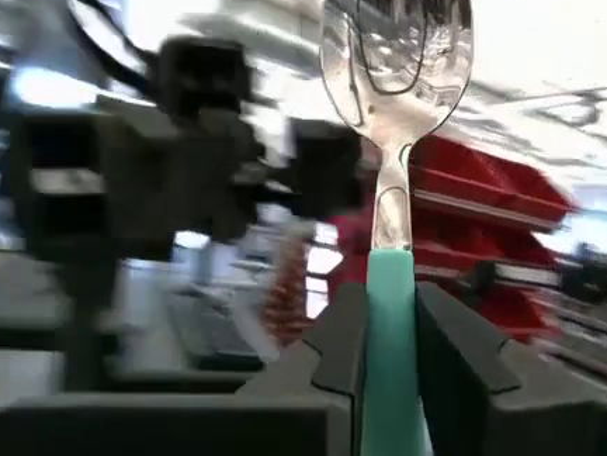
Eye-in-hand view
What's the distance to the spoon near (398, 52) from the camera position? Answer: around 125 millimetres
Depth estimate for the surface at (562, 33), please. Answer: around 3165 millimetres
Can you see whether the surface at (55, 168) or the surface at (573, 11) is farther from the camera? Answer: the surface at (573, 11)
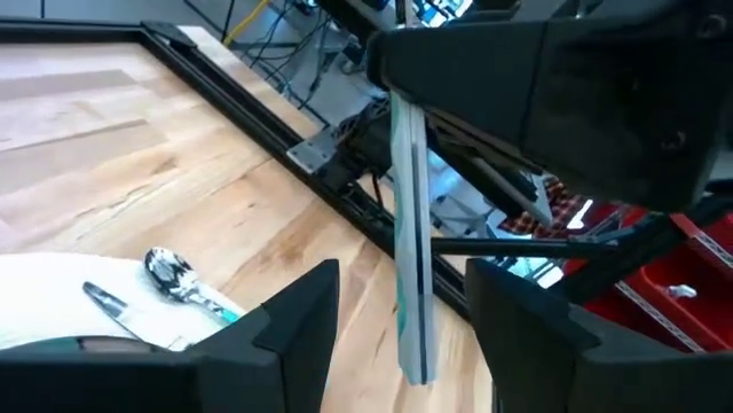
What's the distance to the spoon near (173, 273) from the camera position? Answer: around 334 millimetres
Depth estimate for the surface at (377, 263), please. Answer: around 562 millimetres
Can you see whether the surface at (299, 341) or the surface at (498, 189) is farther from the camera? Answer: the surface at (498, 189)
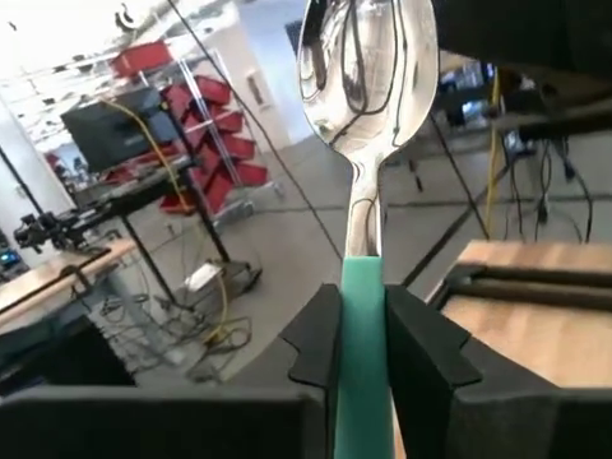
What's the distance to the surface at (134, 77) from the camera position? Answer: around 4185 millimetres
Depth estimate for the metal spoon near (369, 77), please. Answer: around 126 millimetres
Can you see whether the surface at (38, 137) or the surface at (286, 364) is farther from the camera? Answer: the surface at (38, 137)
